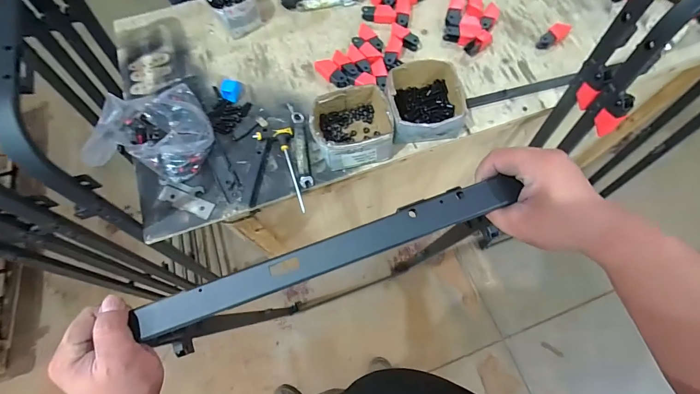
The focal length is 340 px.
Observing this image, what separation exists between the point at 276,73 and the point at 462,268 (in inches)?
40.93

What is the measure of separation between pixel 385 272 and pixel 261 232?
727 mm

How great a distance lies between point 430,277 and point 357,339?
0.37 metres

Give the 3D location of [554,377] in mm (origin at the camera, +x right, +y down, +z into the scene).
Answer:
(756, 664, 1262)

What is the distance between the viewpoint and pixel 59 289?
4.790ft

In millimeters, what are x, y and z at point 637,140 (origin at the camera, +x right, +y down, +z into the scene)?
(1021, -203, 1217)

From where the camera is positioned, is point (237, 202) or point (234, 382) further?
point (234, 382)

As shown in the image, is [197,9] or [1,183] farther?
[197,9]

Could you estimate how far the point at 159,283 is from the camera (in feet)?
3.35

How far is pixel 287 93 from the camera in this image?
2.663 feet

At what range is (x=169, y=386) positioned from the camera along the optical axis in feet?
3.85

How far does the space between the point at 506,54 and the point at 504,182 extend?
0.67m

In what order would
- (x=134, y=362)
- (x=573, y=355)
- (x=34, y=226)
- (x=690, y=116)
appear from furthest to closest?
(x=573, y=355) > (x=690, y=116) > (x=34, y=226) > (x=134, y=362)

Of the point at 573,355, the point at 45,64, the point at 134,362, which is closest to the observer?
the point at 134,362

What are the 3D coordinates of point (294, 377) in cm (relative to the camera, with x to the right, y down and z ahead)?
(-20.6, 67.3, 127.7)

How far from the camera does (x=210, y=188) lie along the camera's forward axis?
0.71 metres

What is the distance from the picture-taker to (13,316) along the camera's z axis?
1.37 metres

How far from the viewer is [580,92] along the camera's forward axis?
708 mm

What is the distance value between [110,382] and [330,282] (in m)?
1.17

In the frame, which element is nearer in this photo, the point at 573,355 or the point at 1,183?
the point at 1,183

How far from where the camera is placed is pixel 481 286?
1395 mm

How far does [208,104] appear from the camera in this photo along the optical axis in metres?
0.80

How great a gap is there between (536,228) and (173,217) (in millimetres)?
650
